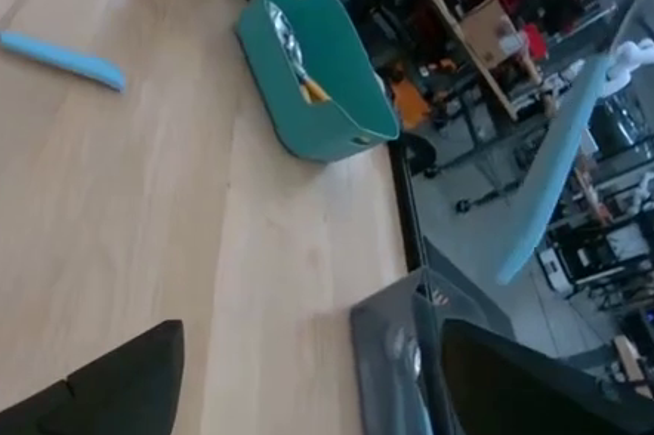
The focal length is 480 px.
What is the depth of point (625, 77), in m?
3.102
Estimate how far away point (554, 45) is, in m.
3.635
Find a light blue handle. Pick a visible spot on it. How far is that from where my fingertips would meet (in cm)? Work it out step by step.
Where the fingertips would meet: at (312, 336), depth ≈ 10.9 cm
Light blue handle: at (73, 61), depth ≈ 31.5 cm
Forward = object depth − fingertip depth = 31.5 − 10.9 = 20.6 cm
Right of the fingertips ≈ -13.7 cm
Down from the fingertips ≈ -14.6 cm
Distance = √(forward² + right² + down²) = √(20.6² + (-13.7)² + (-14.6)²) = 28.7 cm
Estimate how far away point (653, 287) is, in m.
4.355
